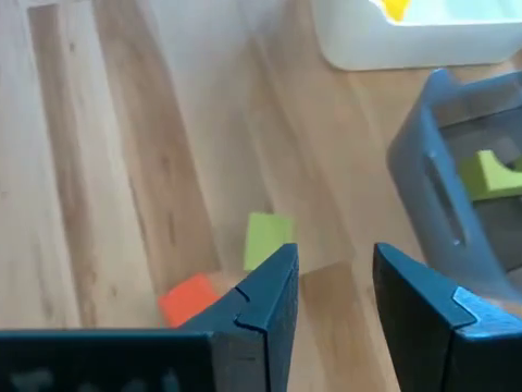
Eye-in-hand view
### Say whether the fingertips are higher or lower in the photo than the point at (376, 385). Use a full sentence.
In the photo, the fingertips appear higher than the point at (376, 385).

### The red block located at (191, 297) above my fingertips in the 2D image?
No.

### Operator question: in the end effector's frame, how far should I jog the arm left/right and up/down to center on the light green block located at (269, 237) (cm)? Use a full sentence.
To center the light green block located at (269, 237) on the tool axis, the gripper moves 3.4 cm left and 4.7 cm down.

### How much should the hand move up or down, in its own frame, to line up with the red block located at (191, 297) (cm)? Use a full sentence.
The TCP, moving up or down in gripper coordinates to center on the red block located at (191, 297), needs to go 7.3 cm down.

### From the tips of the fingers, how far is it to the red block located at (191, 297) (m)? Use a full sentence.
The distance from the fingertips to the red block located at (191, 297) is 0.133 m.

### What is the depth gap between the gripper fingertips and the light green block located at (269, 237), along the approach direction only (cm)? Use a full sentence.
Ignoring sideways offset, the light green block located at (269, 237) is ahead of the fingertips along the approach axis by 10.5 cm.

